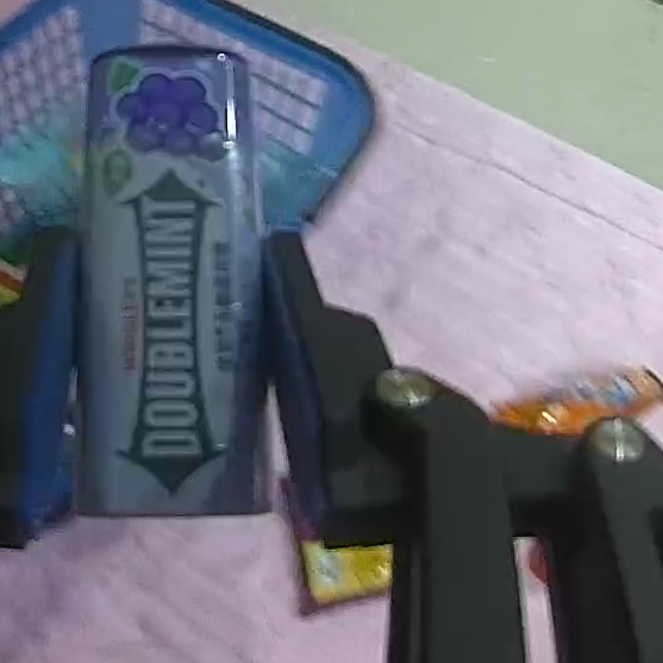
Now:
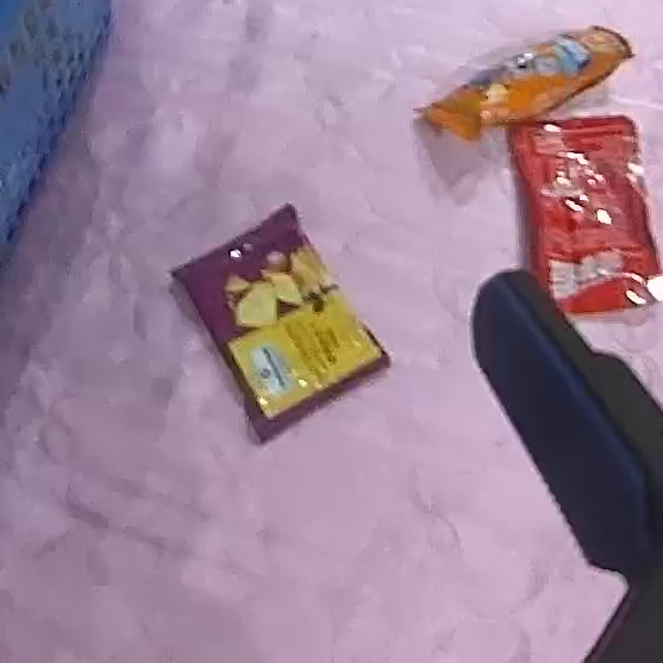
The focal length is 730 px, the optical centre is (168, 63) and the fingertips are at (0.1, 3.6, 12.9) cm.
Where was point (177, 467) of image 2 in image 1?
[232, 617]
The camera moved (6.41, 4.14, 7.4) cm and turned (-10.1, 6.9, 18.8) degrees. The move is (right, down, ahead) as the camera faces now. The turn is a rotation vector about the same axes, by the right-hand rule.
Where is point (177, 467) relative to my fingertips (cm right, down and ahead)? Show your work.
Same point in image 1: (232, 617)
Lens distortion: too large to triangulate
Depth by eye ≈ 22.8 cm
Right of the camera ≈ 0.3 cm
Down from the camera ≈ 14.2 cm
From the fingertips = (right, down, depth) - fingertips = (0.3, 14.2, 22.8) - (0.1, 3.6, 12.9) = (0.2, 10.6, 9.9) cm
Between the fingers? no
